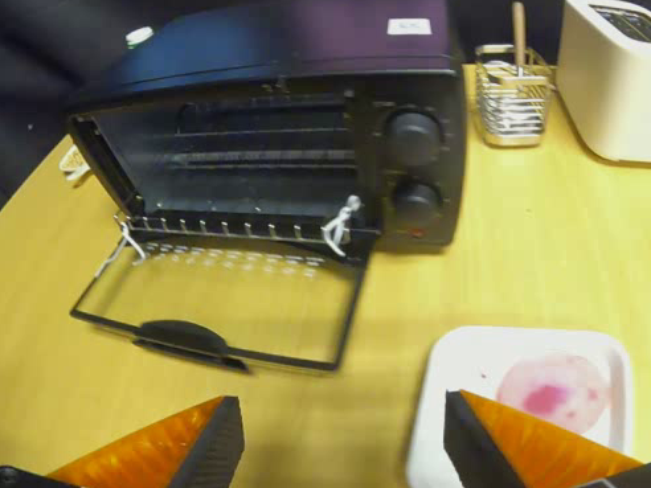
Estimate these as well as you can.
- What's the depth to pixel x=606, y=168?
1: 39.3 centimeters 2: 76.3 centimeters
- 1
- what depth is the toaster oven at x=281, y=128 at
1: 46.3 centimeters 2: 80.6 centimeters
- 1
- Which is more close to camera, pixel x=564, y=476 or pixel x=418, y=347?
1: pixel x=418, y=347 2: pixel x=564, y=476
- 2
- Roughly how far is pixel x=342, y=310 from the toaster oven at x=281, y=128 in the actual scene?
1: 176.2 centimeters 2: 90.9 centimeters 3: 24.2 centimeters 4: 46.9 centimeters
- 3
